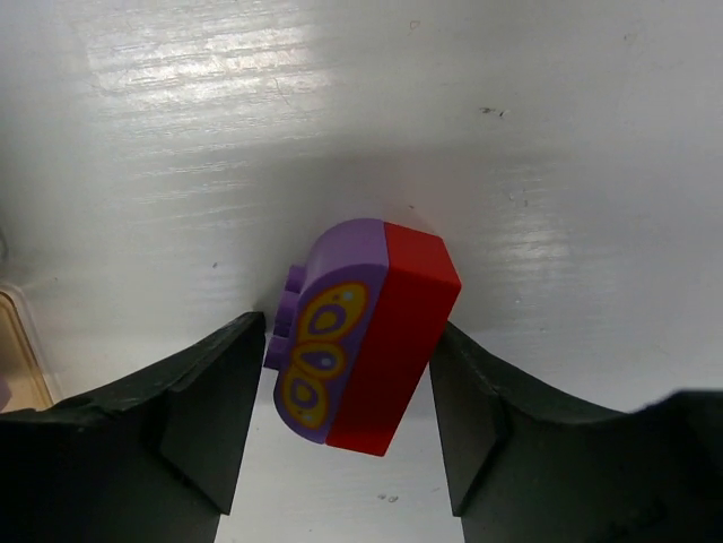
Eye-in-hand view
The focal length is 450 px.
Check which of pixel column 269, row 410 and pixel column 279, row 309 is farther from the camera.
Pixel column 269, row 410 is the more distant one.
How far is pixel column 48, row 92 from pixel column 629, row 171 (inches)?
Around 6.4 inches, point to point.
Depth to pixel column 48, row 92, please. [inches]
Approximately 4.6 inches.
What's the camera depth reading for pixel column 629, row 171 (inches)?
Pixel column 629, row 171 sits about 5.0 inches away.
